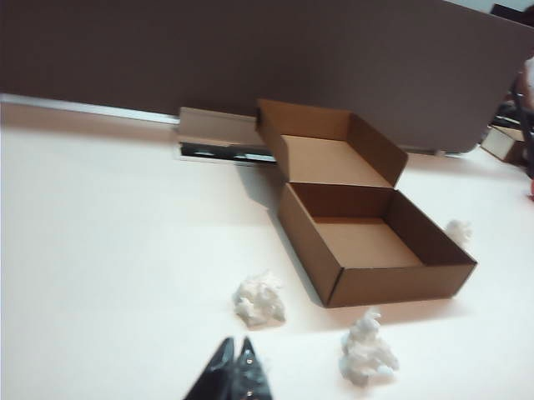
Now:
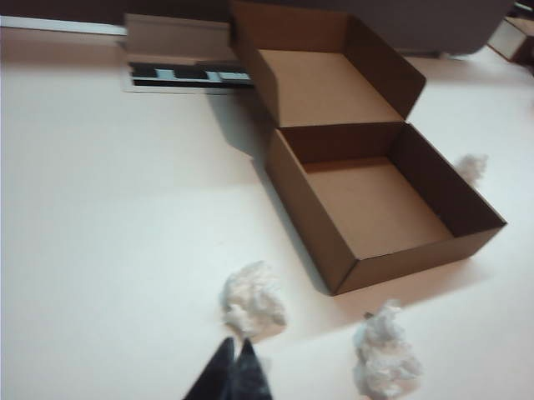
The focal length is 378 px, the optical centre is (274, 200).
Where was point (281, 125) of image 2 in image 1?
[290, 180]
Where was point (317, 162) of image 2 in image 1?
[323, 217]
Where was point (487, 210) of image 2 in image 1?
[461, 253]
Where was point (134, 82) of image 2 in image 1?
[182, 154]
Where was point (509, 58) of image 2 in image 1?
[502, 159]
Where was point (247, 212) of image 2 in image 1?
[260, 244]
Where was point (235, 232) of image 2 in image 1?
[249, 256]
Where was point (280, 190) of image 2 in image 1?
[288, 230]
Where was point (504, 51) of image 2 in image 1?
[497, 152]
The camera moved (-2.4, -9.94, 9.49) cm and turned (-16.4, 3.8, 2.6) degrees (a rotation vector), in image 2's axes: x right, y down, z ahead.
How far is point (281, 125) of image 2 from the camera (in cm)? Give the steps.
In image 1: (290, 180)
Lens distortion: small
With the camera's turn undone = (290, 180) rotated by (16.4, -3.8, -2.6) degrees = (261, 67)
Parallax in y = 67 - 125 = -58 px
Pixels from centre = 67 - 200 = -133 px
Depth = (focal length * move down - pixels from centre * move ahead) / parallax = (378 * (-9.94) - (-133) * 9.49) / (-58) = (-3757.32 - (-1262.17)) / (-58) = -2495.15 / (-58) = 43.0 cm
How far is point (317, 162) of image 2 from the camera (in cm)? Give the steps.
In image 1: (323, 217)
Lens distortion: small
With the camera's turn undone = (323, 217) rotated by (16.4, -3.8, -2.6) degrees = (297, 105)
Parallax in y = 105 - 162 = -57 px
Pixels from centre = 105 - 200 = -95 px
Depth = (focal length * move down - pixels from centre * move ahead) / parallax = (378 * (-9.94) - (-95) * 9.49) / (-57) = (-3757.32 - (-901.55)) / (-57) = -2855.77 / (-57) = 50.1 cm
